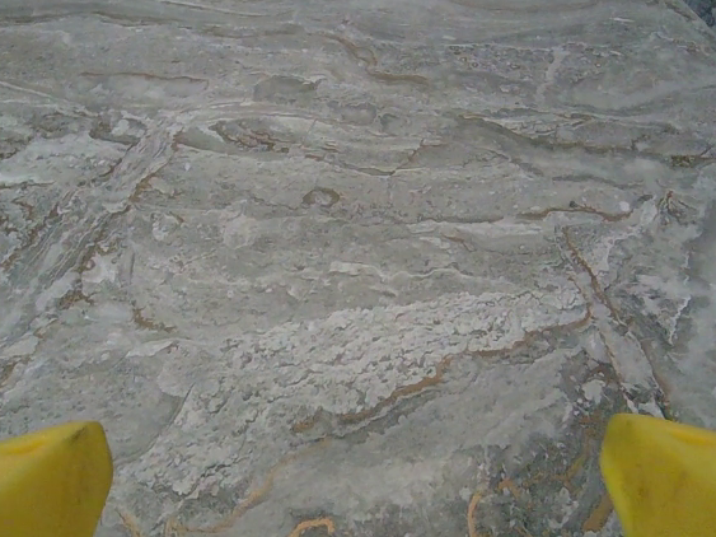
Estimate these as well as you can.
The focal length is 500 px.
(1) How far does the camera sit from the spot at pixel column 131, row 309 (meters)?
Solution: It's about 0.171 m away.
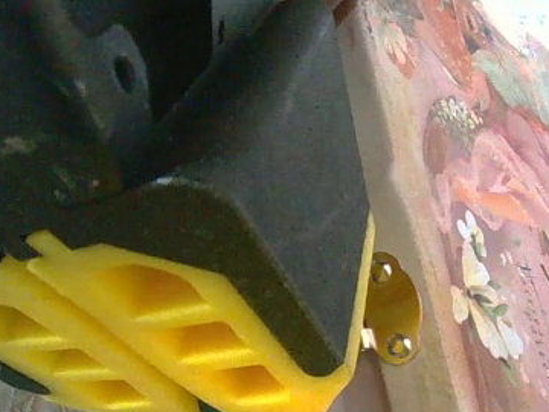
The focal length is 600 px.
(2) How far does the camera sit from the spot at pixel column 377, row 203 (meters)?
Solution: It's about 0.134 m away.
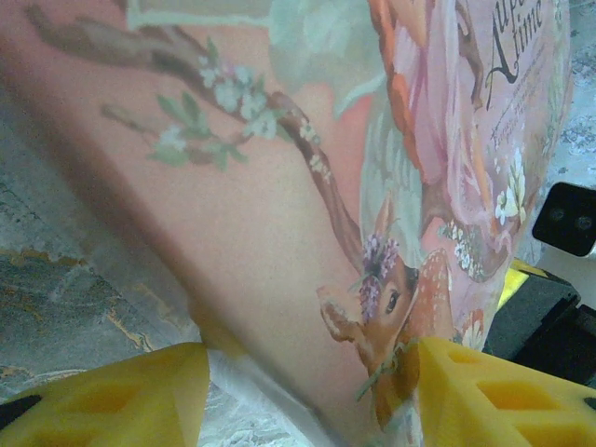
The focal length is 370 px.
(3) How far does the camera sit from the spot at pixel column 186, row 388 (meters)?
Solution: It's about 0.079 m away.
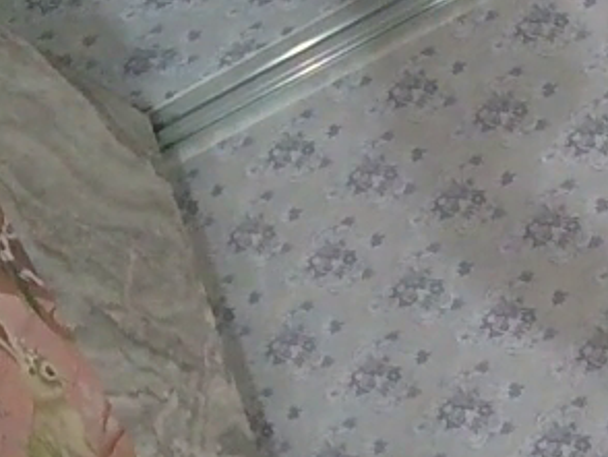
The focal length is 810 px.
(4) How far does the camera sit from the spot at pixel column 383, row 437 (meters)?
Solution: It's about 0.699 m away.
